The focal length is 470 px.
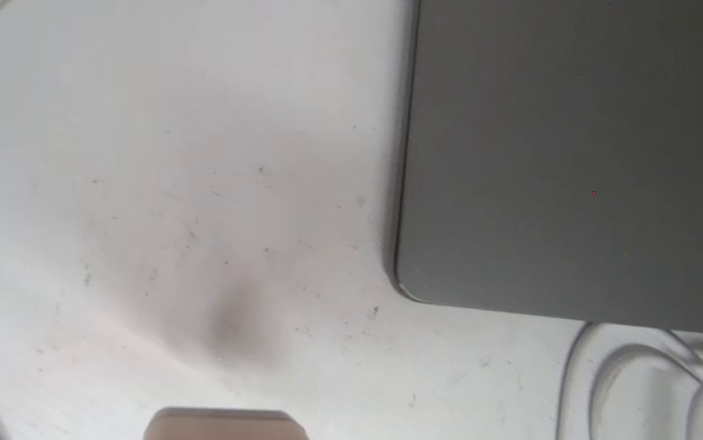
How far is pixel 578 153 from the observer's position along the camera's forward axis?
0.603 feet

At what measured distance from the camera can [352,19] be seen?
0.578 feet

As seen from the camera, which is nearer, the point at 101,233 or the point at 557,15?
the point at 101,233

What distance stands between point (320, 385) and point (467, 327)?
0.184 ft

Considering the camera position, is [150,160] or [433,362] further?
[433,362]

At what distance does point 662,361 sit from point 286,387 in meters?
0.13

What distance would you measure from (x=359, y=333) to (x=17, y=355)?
0.400 feet

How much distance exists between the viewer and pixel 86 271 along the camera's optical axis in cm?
14.6

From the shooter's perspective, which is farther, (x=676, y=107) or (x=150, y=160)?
(x=676, y=107)

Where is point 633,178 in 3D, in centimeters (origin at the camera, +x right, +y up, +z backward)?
(8.9, 1.2, -18.9)

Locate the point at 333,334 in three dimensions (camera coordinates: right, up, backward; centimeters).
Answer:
(-0.7, -3.8, -16.9)

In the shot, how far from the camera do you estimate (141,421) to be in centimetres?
14.9

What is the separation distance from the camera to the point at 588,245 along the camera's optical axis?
0.18 metres

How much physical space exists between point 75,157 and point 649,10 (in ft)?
0.65

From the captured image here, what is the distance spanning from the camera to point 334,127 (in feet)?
0.57

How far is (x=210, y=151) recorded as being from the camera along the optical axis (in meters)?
0.16

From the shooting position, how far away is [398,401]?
175 millimetres

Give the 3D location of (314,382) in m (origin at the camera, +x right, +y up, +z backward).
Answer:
(-0.014, -0.054, -0.167)

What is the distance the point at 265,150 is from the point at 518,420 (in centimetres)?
12.8

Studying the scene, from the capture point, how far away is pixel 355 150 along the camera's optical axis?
0.17m
